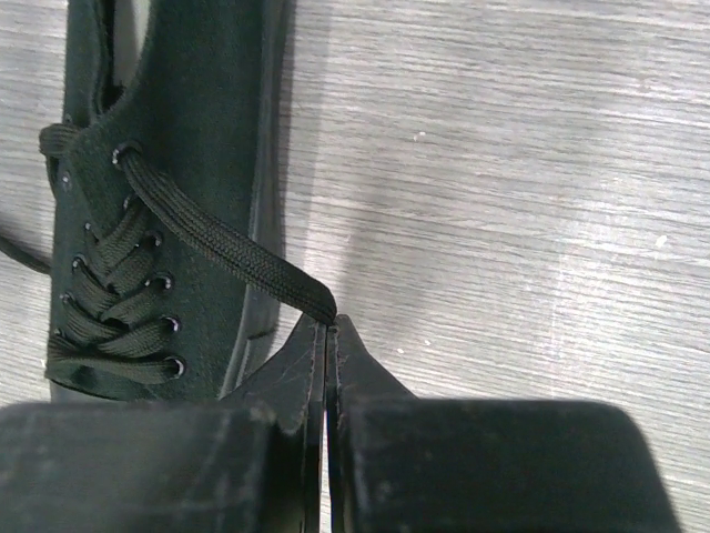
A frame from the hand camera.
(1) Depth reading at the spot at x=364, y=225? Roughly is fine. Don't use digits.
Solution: one hundred ninety-two millimetres
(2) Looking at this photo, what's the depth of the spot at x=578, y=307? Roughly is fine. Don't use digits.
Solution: one hundred eighty-three millimetres
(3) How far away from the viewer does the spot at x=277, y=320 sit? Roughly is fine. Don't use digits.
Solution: two hundred five millimetres
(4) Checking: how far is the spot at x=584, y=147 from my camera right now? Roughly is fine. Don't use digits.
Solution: one hundred seventy-two millimetres
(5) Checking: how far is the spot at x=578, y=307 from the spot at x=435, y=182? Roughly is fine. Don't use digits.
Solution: seventy-one millimetres
